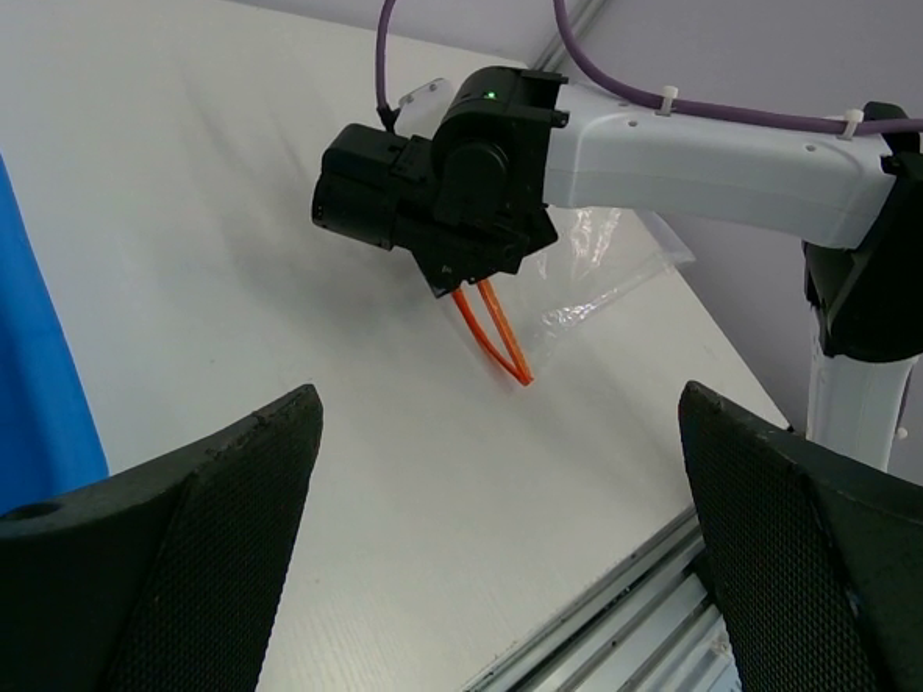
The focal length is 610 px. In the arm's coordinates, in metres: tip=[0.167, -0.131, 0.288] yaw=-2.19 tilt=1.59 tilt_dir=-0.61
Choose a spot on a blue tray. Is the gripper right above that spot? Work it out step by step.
Blue tray: at (50, 445)
Where the gripper would land: (232, 632)
Offset right in the picture ~ -0.104 m
Offset up in the picture ~ 0.032 m
Picture right, in the arm's axes = (cos(yaw), sin(yaw)) = (cos(-2.19), sin(-2.19)) = (-0.580, -0.814)
Picture up, in the arm's axes = (-sin(yaw), cos(yaw)) = (0.814, -0.580)
Move = offset right * picture right + offset up * picture up = -0.104 * (-0.580, -0.814) + 0.032 * (0.814, -0.580) = (0.086, 0.066) m
Target = tip + move = (0.167, -0.131) + (0.086, 0.066) = (0.253, -0.065) m
Distance to move = sqrt(0.086**2 + 0.066**2) = 0.108 m
Lined up (within 0.02 m)? 0.108 >= 0.02, so no
